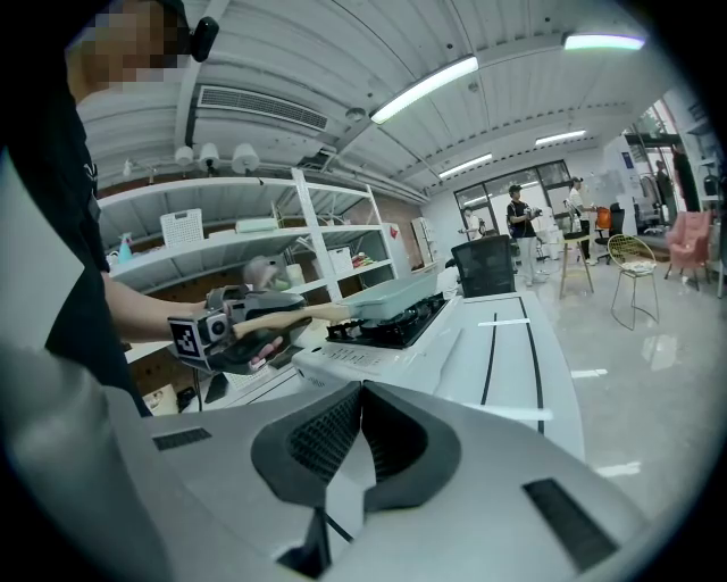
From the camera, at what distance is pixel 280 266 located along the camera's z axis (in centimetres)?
110.7

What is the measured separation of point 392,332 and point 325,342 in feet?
0.506

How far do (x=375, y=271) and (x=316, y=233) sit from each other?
1.152 metres

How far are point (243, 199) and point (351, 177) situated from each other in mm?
1885

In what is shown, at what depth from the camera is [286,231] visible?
3.610 ft

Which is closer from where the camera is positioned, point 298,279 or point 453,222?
point 298,279

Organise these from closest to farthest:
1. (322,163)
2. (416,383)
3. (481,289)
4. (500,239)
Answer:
(416,383)
(500,239)
(481,289)
(322,163)

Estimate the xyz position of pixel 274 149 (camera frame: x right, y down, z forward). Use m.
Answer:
(-0.981, -1.574, 1.411)

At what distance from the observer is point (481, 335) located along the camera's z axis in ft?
1.077

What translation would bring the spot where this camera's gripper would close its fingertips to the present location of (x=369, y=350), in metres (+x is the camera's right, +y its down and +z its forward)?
(0.015, 0.037, 0.160)

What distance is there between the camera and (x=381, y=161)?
9.533 ft

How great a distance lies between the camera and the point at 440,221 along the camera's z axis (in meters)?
4.805

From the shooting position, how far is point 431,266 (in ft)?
10.862

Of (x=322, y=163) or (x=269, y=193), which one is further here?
(x=322, y=163)

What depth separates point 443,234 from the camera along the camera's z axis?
190.49 inches

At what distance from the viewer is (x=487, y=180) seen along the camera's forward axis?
3.788 meters

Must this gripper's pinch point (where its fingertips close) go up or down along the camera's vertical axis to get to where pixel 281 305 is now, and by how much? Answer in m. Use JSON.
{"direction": "up", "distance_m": 0.038}

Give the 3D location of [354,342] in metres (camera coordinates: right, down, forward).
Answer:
(-0.018, 0.089, 0.308)

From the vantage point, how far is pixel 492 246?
1.193 m

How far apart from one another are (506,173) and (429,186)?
2.286m

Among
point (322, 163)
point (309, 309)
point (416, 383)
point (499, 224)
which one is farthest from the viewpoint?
point (499, 224)

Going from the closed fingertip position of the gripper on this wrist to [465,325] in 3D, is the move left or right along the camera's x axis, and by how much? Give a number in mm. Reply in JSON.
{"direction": "right", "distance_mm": 264}

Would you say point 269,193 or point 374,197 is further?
point 374,197

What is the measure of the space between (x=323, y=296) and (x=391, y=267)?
2.932 ft

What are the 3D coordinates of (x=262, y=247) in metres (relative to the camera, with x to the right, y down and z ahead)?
(-0.783, -0.362, 1.188)

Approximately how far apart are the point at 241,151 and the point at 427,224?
440.9 cm

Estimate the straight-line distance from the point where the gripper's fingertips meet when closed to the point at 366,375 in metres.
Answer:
0.108
